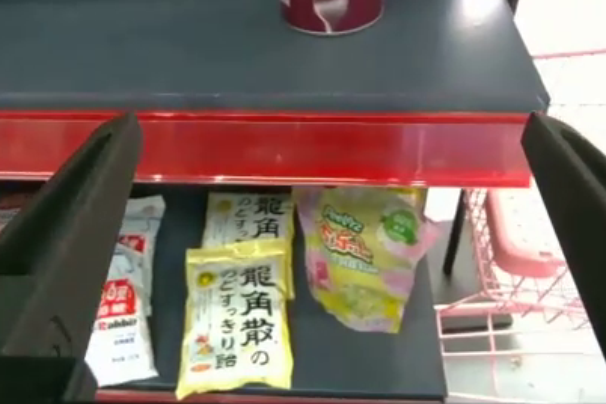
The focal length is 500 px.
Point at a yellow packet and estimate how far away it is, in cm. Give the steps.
Position in the image: (235, 355)
Opposite edges: (227, 244), (234, 387)
Span in the image = sqrt((234 - 227)**2 + (387 - 244)**2) = 143 px
Physical span ~ 21.0 cm
Depth = focal length * physical span / span in the image = 500 * 21.0 / 143 = 73.4 cm
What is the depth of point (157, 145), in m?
0.29
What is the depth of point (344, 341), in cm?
73.9
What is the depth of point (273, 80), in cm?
30.4
